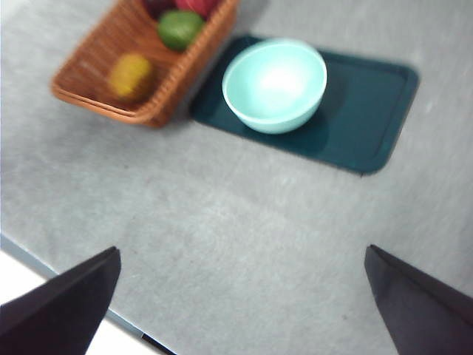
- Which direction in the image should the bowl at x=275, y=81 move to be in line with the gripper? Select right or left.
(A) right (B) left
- B
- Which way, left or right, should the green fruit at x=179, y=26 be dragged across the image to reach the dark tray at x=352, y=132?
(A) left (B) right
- B
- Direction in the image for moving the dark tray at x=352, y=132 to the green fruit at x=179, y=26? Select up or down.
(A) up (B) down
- A
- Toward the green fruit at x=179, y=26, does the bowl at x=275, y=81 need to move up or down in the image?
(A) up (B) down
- A
